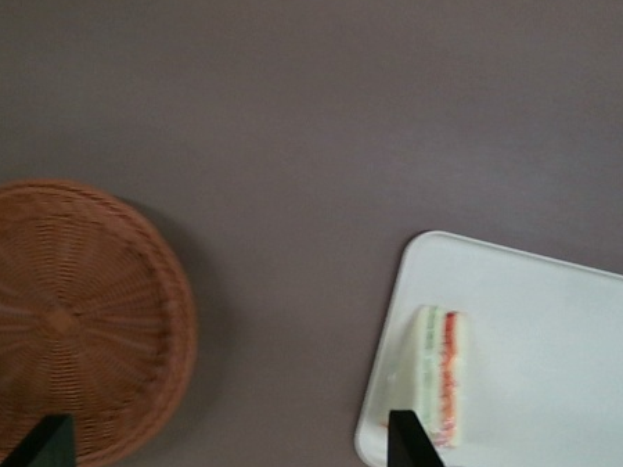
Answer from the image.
Question: Do you see a cream tray anywhere? Return a boolean.
Answer: True

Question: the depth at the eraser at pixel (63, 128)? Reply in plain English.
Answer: I don't see any eraser in this image.

